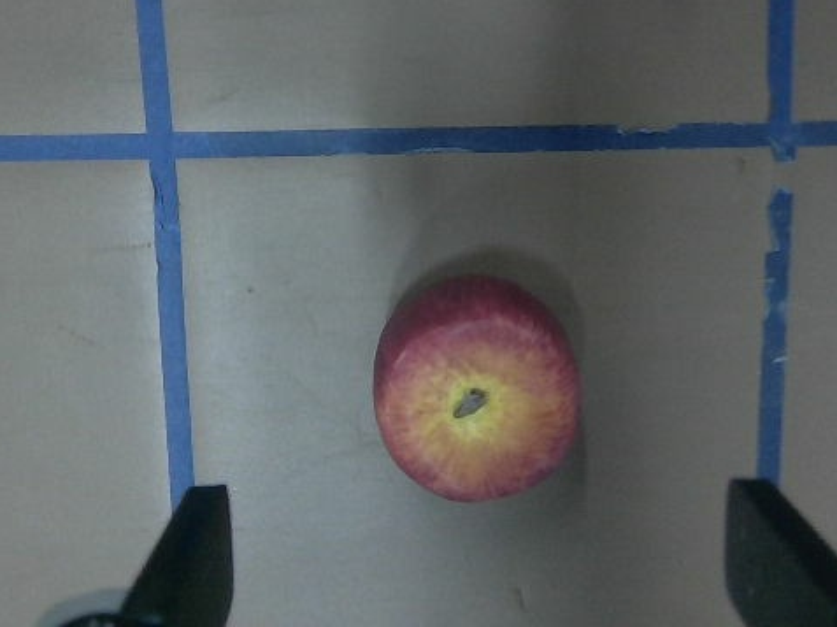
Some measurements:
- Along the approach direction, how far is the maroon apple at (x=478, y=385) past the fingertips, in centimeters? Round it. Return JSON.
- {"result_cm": 9}
